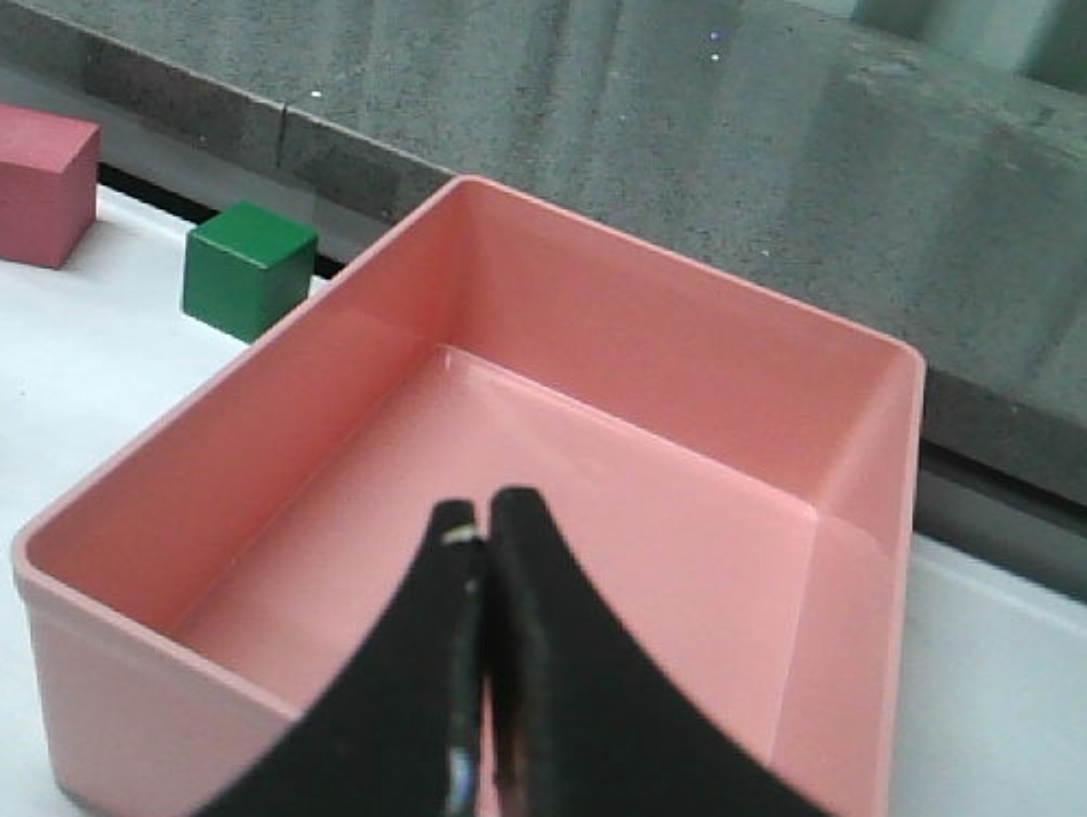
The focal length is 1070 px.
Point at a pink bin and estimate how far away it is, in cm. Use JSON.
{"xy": [712, 433], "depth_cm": 54.6}
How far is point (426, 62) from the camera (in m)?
0.689
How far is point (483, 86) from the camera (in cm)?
67.6
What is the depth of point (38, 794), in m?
0.341
